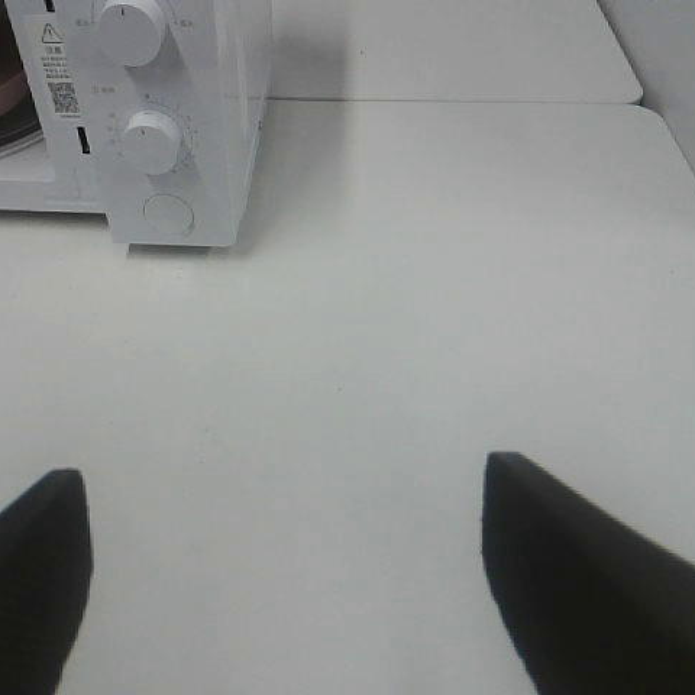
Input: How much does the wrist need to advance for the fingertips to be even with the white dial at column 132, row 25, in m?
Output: I'd say 0.329 meters.
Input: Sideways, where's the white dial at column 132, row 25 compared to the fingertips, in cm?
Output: 7.1 centimeters left to line up with the white dial at column 132, row 25.
